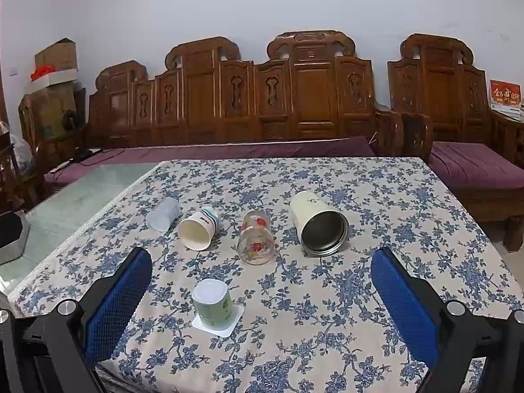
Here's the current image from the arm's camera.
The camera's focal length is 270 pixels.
**Question:** How wide is the white paper cup @ (197, 229) from the gripper's point of view?
**Answer:** 3.6 inches.

**Question:** The white coaster @ (237, 310) and the white paper cup @ (197, 229): which one is nearer to the camera?
**Answer:** The white coaster.

